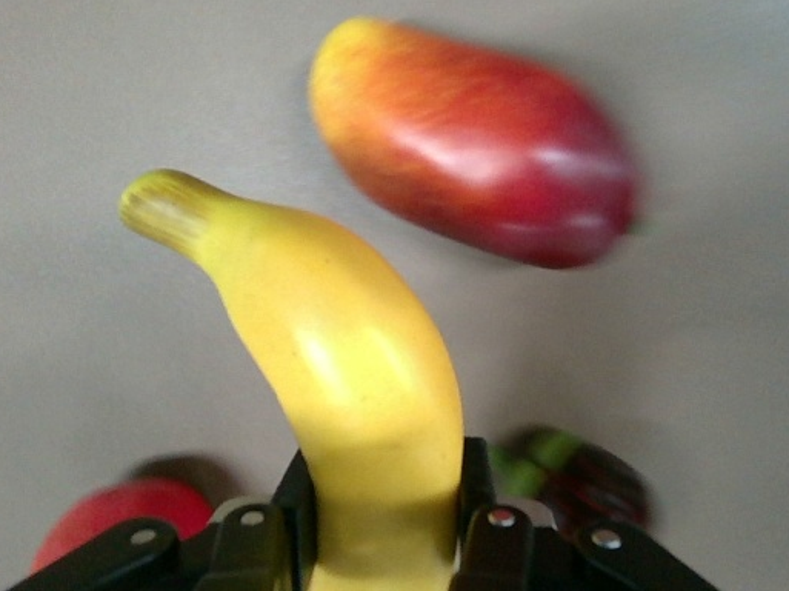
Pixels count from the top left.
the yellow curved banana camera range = 13 centimetres
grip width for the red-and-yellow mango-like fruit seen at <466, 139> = 6 centimetres
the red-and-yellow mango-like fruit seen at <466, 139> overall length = 11 centimetres
